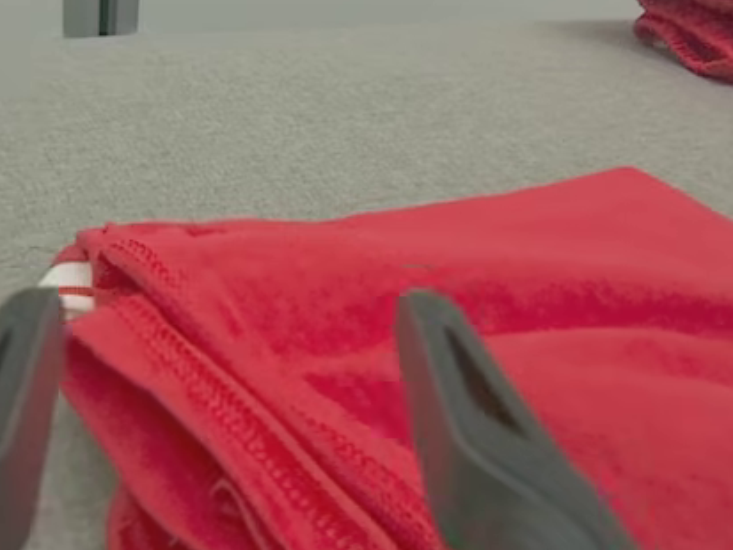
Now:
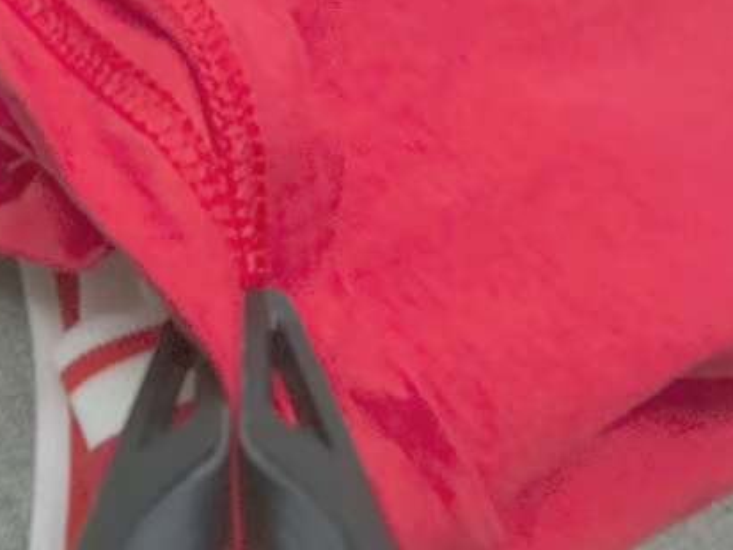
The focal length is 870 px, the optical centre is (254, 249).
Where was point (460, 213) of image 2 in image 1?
out of view
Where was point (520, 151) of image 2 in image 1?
hidden
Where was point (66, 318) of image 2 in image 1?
out of view
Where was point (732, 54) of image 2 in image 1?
out of view
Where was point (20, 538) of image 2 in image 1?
out of view
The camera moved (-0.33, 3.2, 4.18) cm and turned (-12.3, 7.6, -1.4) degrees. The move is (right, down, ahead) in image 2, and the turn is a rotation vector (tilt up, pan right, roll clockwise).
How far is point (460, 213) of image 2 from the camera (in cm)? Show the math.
Match in image 1: out of view, so can't triangulate
Depth ≈ 12.1 cm
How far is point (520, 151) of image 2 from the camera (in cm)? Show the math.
Match in image 1: hidden, so can't triangulate
Depth ≈ 12.9 cm
